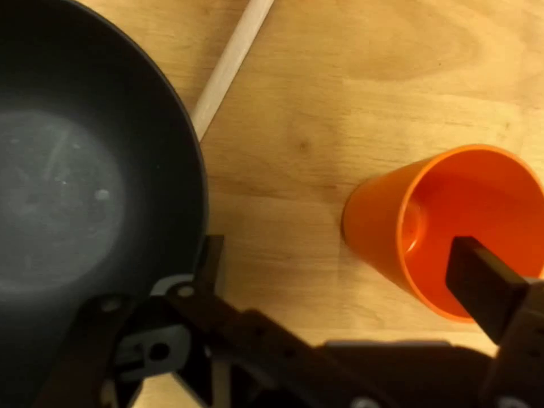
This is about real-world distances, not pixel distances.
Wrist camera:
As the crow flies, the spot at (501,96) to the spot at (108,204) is 0.258 metres.
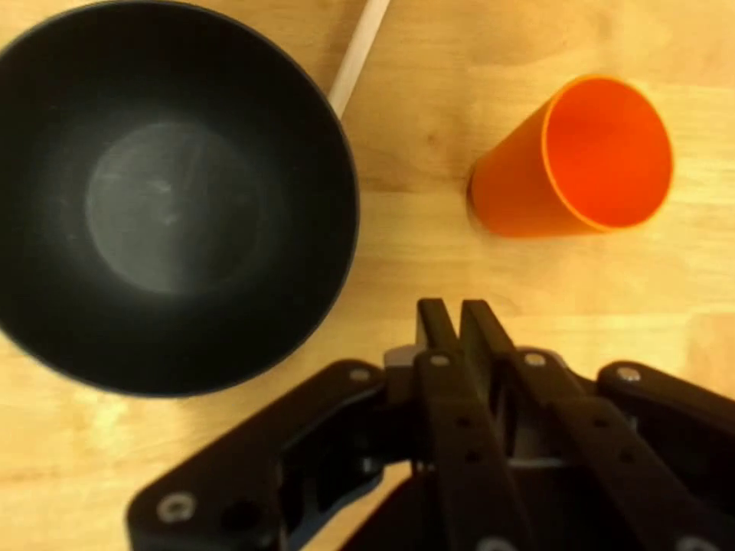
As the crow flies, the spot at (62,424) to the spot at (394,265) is 0.205 metres.
